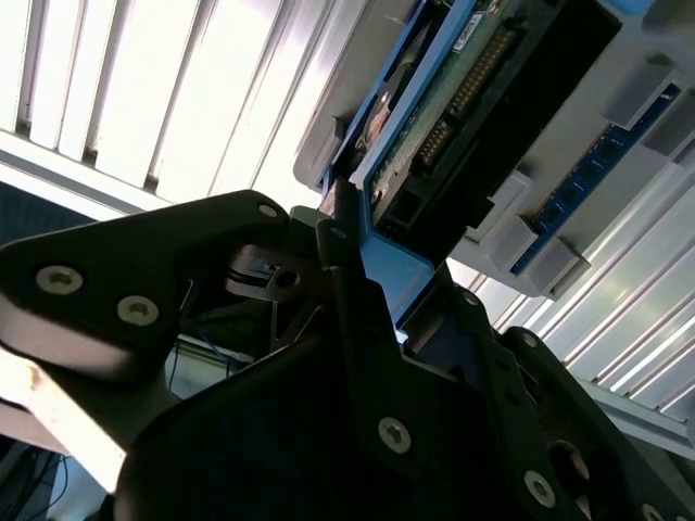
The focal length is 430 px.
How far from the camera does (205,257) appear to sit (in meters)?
0.095

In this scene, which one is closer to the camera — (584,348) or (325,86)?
(325,86)

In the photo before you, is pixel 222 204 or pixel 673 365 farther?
pixel 673 365

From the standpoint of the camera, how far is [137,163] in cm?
27.6

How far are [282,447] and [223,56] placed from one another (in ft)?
0.778

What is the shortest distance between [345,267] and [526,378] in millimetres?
57

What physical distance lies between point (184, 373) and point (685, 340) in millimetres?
1270

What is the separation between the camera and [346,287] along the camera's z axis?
0.309 ft

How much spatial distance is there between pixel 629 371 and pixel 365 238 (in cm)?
36.3

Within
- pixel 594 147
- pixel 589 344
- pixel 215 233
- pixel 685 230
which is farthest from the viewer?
pixel 589 344

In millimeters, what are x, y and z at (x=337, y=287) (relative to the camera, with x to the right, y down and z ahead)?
(-2, 6, 93)

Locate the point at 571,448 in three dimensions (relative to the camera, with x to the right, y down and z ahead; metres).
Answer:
(0.052, 0.044, 0.098)

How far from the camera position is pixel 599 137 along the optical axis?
0.846 feet

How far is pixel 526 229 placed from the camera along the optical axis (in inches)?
10.82

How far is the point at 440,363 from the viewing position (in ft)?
0.375

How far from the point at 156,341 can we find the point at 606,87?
27.5 centimetres

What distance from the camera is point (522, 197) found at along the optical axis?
270 mm

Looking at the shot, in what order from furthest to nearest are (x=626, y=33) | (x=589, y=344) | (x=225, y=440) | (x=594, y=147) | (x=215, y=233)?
(x=589, y=344) > (x=594, y=147) > (x=626, y=33) > (x=215, y=233) > (x=225, y=440)

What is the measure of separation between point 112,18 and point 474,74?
21.8cm

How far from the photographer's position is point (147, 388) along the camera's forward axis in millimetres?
72

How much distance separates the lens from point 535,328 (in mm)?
346

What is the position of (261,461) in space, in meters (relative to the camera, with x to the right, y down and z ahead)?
(-0.012, 0.029, 0.061)

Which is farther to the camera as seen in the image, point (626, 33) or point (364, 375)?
point (626, 33)
